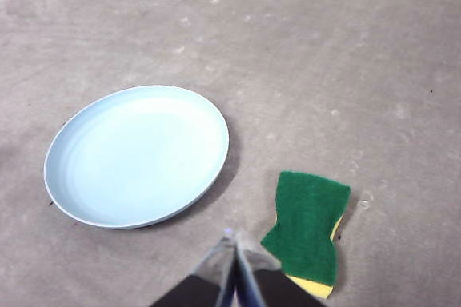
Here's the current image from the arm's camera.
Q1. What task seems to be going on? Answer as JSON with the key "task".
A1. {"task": "probably picking up the sponge, perhaps to wipe the plate"}

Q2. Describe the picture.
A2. A pale blue plate and a green and yellow sponge lie on a grey surface, with the tip of a gripper visible at the bottom edge.

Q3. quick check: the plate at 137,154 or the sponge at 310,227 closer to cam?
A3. sponge

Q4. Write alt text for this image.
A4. A light blue plate beside a green and yellow sponge on a grey surface, seen from above a gripper.

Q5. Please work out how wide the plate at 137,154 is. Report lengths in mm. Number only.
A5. 198

